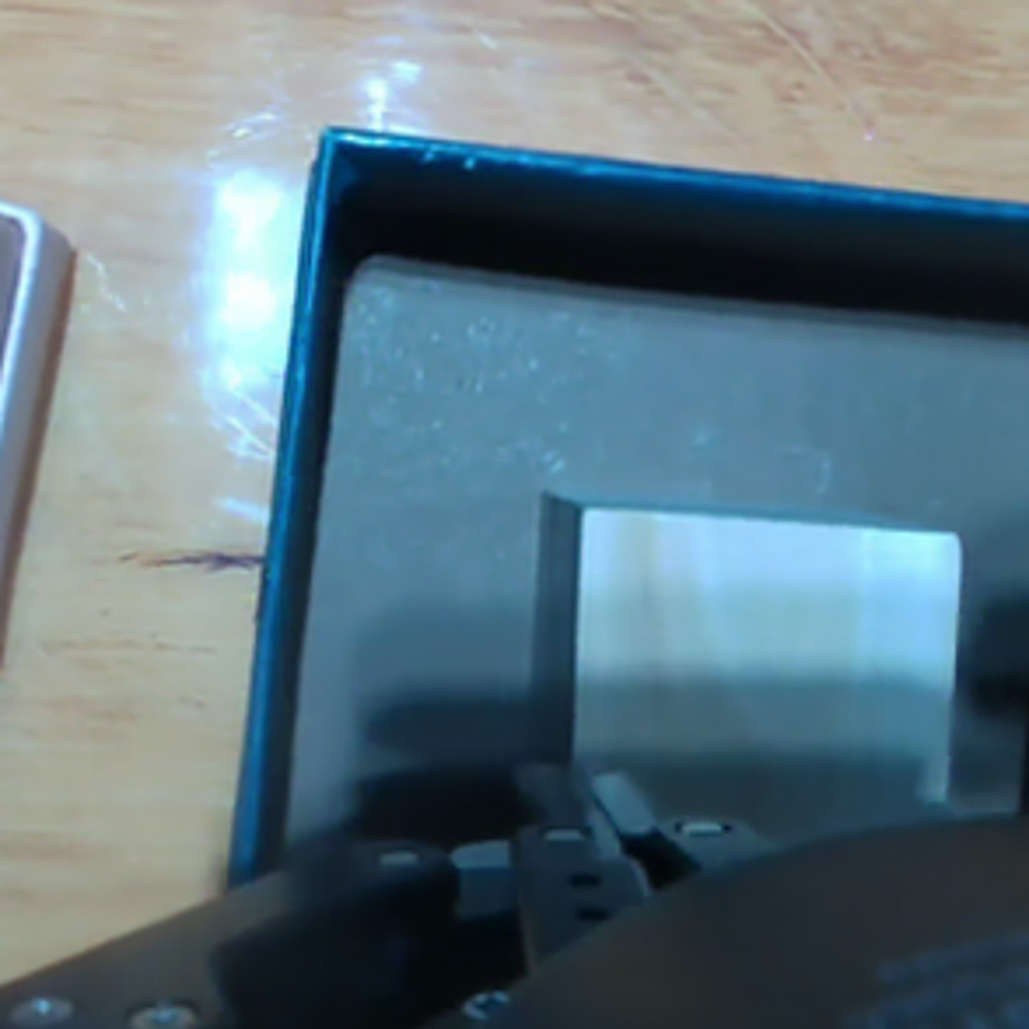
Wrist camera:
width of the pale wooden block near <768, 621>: 4 cm
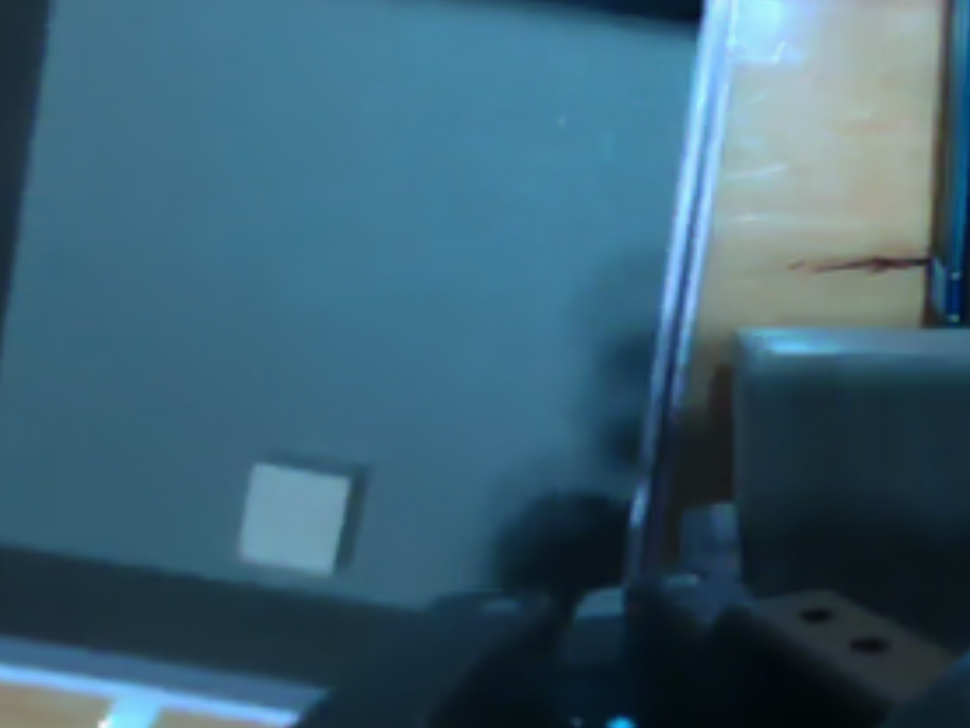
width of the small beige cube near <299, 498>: 2 cm
